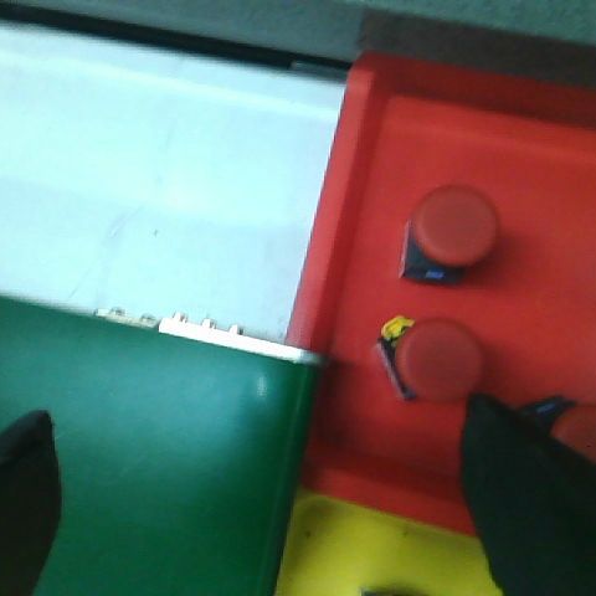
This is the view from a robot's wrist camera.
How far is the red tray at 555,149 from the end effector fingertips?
~30.7 cm.

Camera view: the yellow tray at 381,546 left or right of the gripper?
Right.

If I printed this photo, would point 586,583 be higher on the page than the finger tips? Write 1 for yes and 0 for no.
0.

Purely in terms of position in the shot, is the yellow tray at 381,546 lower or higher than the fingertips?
Lower.

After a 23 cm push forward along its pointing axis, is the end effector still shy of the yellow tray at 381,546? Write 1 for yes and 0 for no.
0

